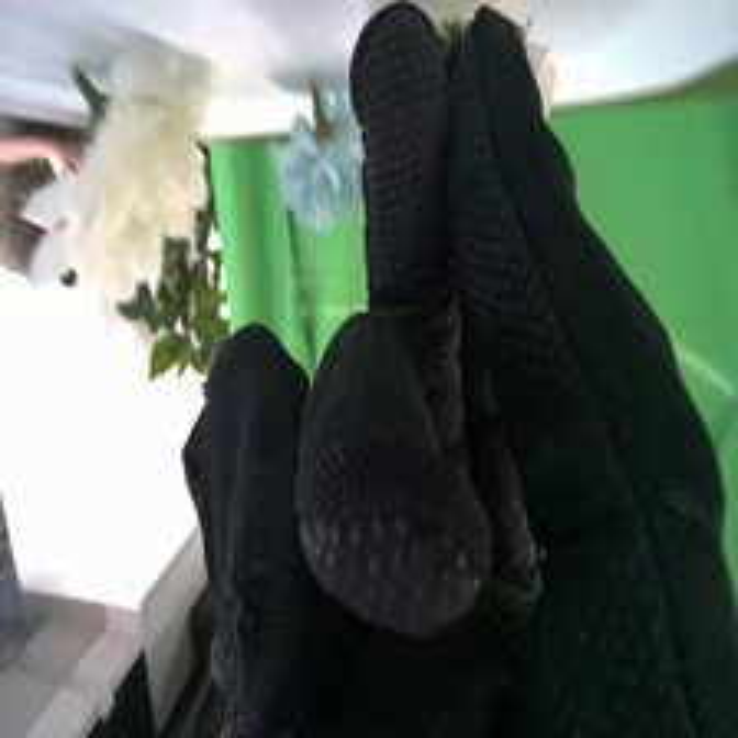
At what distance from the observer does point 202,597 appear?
309.5 cm

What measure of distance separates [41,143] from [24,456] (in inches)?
66.79

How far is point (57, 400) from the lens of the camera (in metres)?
2.52

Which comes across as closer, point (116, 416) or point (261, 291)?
point (261, 291)

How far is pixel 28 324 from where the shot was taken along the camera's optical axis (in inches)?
95.43

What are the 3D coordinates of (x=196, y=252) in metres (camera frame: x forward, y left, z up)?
(2.697, 1.285, 0.468)

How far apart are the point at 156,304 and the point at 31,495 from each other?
1.22 m

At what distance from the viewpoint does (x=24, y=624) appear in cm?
277.8

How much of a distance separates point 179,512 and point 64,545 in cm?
77.0

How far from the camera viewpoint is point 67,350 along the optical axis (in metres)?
2.47

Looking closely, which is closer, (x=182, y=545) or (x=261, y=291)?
(x=261, y=291)

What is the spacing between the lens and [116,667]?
249.4cm

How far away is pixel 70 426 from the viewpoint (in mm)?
2554

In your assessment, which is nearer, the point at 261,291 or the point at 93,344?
the point at 261,291

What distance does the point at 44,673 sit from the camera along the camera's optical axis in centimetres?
250.4

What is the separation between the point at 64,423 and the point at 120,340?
0.48 metres

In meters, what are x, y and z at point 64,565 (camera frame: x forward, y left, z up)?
(2.744, 2.295, -0.832)

